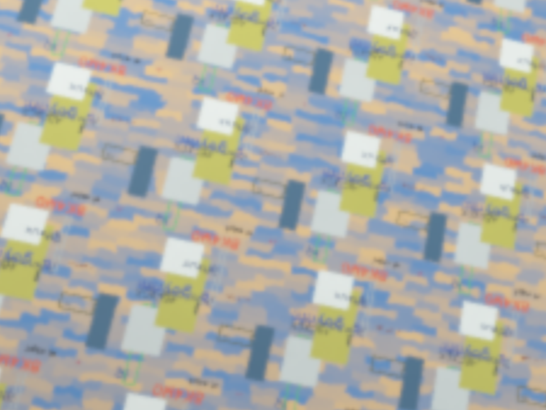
How far does point x=120, y=401 lie from the point of view of this shot?
a) 233 millimeters
b) 111 millimeters
c) 1020 millimeters
d) 487 millimeters
-> c
Please determine how far apart point x=505, y=367 and point x=190, y=287 are.
a) 423 millimeters
b) 1621 millimeters
c) 828 millimeters
-> a
How far away does point x=190, y=287 sit from the point where this was shot?
a) 1060 millimeters
b) 1875 millimeters
-> a
